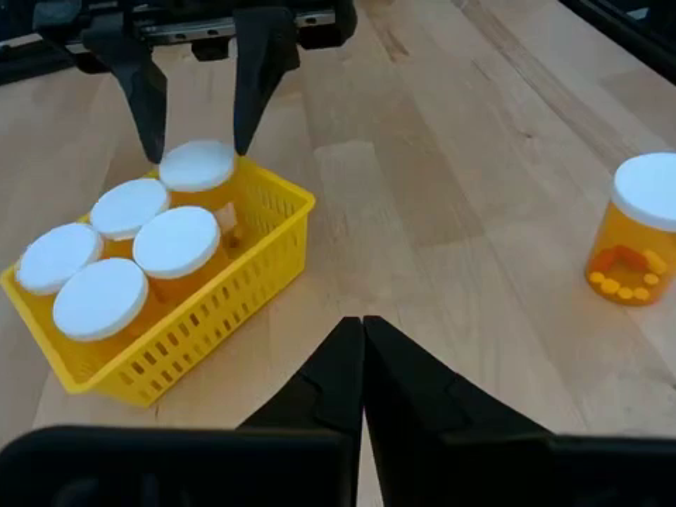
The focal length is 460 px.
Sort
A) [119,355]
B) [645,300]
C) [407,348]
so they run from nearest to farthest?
[407,348] < [119,355] < [645,300]

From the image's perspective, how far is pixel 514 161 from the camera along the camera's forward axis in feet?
1.085

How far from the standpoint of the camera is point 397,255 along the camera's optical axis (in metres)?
0.286

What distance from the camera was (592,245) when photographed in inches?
10.01

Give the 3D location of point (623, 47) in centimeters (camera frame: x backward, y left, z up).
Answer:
(-42.6, -25.4, 18.5)

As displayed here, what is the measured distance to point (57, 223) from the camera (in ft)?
1.171

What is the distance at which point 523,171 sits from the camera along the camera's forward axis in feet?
1.059

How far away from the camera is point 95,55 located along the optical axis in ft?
0.858

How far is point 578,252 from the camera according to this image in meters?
0.270

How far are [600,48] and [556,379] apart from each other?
13.13 inches

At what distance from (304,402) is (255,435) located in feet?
0.100

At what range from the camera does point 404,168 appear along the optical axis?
342 millimetres

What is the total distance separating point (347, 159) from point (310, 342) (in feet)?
0.536

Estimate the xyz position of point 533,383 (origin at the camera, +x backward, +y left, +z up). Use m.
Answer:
(-0.221, -0.092, -0.062)

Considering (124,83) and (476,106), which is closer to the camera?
(124,83)

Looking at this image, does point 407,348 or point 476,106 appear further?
point 476,106

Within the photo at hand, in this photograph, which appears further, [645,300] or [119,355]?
[645,300]

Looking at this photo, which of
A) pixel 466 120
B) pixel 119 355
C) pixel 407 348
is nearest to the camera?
pixel 407 348

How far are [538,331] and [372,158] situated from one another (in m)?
0.179

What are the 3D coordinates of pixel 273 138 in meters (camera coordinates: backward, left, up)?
(-0.392, 0.056, 0.099)

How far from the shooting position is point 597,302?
0.247 meters

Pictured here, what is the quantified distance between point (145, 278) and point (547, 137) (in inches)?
11.57

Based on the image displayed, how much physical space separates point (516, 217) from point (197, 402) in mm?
219
